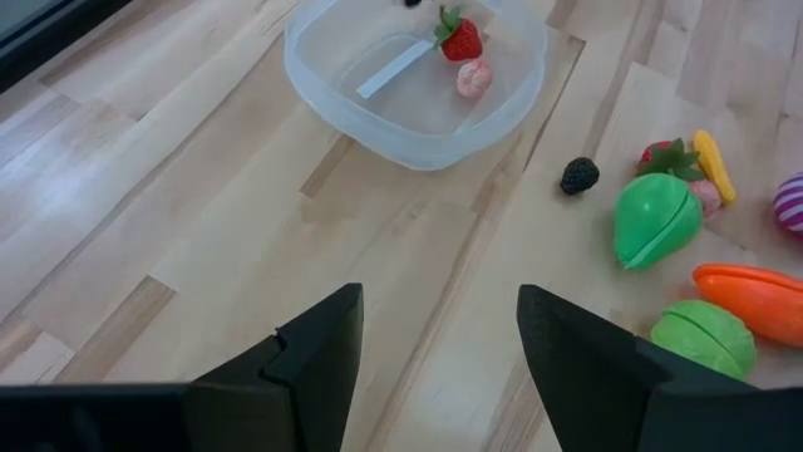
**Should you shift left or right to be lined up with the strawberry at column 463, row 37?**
right

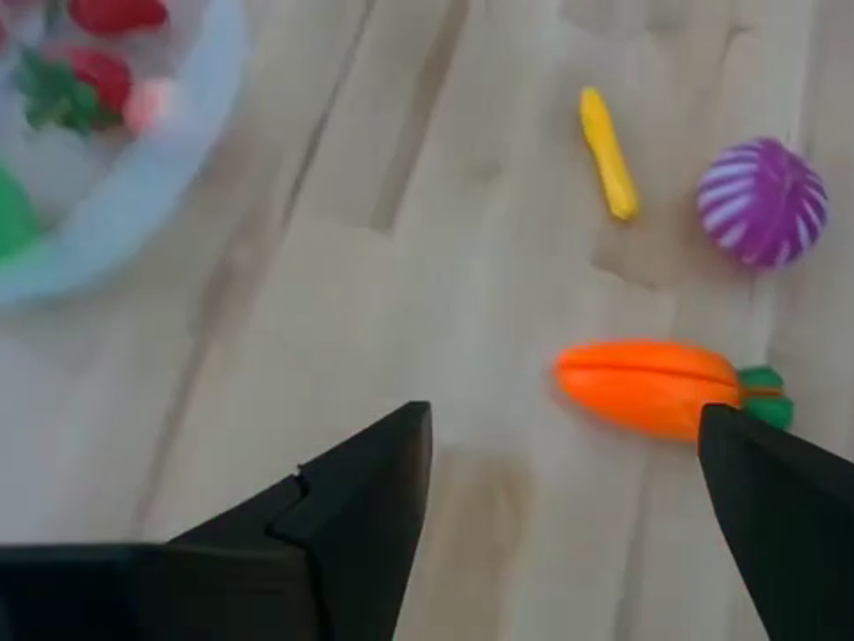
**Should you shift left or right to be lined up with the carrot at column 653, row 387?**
right

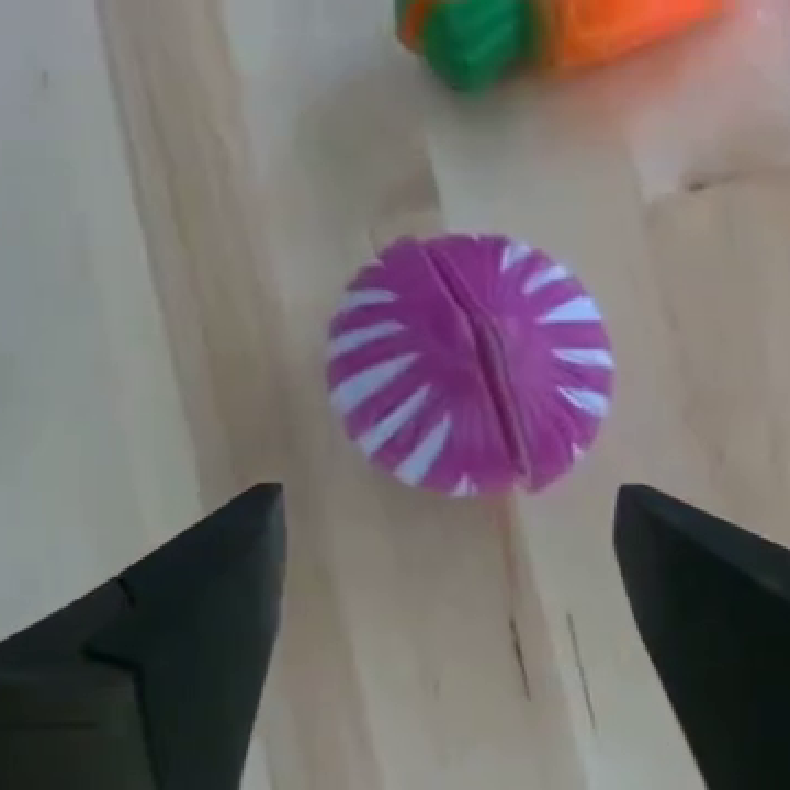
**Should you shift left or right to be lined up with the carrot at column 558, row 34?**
right

